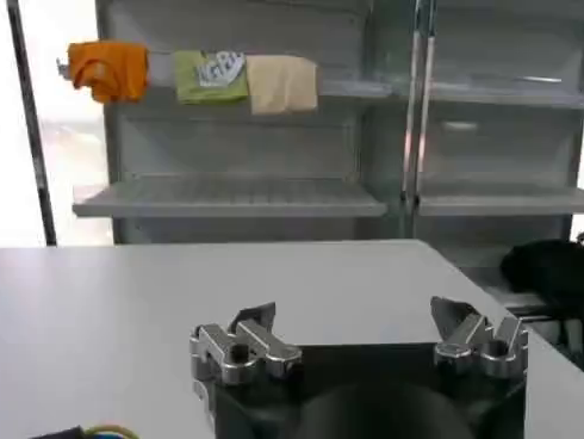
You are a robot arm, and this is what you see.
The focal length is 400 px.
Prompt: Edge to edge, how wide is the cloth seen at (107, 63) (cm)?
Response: 18.7

